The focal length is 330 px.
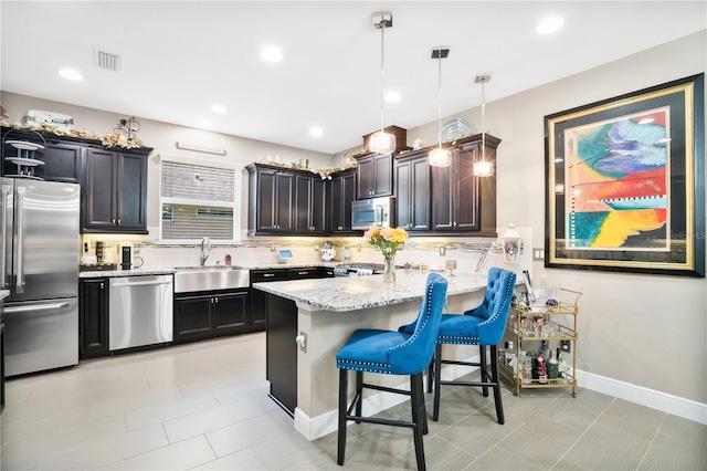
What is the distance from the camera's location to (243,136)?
5.39 meters

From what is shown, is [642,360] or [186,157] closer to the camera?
[642,360]

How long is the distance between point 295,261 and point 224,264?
4.13ft

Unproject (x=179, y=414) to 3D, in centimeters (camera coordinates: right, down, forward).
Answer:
(-135, 139, 258)

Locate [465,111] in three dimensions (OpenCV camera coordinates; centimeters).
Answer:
(143, -158, 421)

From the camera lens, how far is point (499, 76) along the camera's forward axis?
3.35 m

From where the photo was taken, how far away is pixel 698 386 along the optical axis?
2.56 meters

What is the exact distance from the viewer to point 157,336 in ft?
13.6

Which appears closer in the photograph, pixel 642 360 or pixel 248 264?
pixel 642 360

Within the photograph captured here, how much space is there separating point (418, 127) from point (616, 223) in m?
2.78

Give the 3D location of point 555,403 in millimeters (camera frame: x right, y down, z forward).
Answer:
(1713, 1422, 2814)

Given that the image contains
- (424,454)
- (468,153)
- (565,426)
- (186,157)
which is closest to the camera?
(424,454)

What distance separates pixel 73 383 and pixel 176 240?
7.06 feet

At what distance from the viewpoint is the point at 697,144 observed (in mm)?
2557

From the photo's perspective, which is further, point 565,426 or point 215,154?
point 215,154

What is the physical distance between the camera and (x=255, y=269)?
4.88 metres

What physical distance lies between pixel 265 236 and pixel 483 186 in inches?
134

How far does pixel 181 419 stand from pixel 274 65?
10.3ft

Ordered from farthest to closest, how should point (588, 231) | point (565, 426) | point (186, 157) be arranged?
point (186, 157) → point (588, 231) → point (565, 426)

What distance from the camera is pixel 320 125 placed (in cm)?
487

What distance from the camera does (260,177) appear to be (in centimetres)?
530

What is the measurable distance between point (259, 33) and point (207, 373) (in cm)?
321

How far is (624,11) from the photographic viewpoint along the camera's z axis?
7.80ft
